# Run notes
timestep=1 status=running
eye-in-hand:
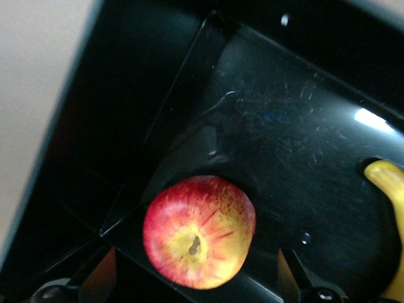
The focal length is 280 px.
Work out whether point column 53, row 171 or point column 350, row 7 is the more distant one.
point column 53, row 171
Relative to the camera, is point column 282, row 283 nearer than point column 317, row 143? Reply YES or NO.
YES
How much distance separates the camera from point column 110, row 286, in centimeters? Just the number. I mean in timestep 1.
15
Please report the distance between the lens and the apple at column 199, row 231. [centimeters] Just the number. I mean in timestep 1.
16
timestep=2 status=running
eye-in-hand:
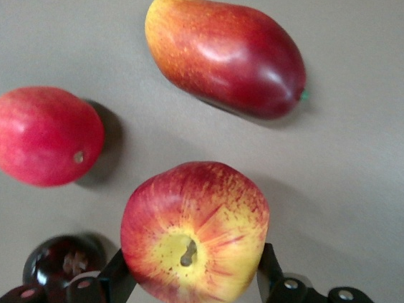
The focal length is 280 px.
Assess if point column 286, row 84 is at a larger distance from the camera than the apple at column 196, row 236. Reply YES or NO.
YES
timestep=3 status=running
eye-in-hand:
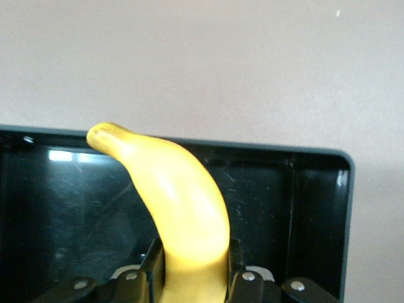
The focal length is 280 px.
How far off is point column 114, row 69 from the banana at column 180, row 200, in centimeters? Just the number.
20
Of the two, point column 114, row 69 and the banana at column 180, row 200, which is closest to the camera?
banana at column 180, row 200
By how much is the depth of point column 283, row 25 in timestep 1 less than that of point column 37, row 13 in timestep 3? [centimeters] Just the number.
14
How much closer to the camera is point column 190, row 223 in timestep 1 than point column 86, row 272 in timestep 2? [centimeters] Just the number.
6
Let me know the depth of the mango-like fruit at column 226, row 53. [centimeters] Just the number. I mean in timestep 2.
17
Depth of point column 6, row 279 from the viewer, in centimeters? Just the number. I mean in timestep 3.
29
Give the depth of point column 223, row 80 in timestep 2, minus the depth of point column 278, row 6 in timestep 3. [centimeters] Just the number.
-12
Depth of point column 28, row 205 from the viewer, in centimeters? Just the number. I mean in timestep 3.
29
